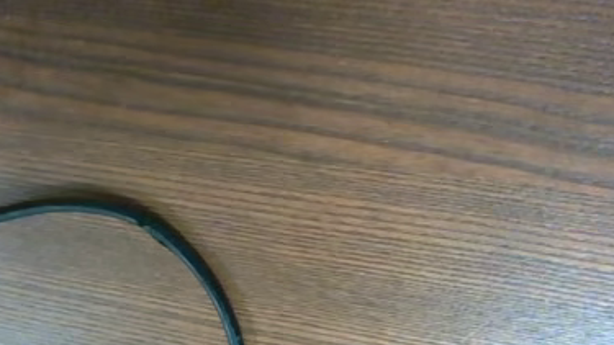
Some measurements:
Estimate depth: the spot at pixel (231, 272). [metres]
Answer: About 0.197 m.
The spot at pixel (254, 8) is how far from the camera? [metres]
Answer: Looks like 0.190 m.
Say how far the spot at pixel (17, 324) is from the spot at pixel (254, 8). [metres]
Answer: Looks like 0.160 m.
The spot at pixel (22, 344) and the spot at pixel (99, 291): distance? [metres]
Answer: Somewhere around 0.044 m.
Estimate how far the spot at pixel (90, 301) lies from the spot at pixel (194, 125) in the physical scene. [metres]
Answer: 0.083 m or so.
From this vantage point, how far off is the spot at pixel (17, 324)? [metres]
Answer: The camera is 0.211 m from the spot at pixel (17, 324).
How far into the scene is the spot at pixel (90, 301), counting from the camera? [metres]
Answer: Close to 0.206 m.
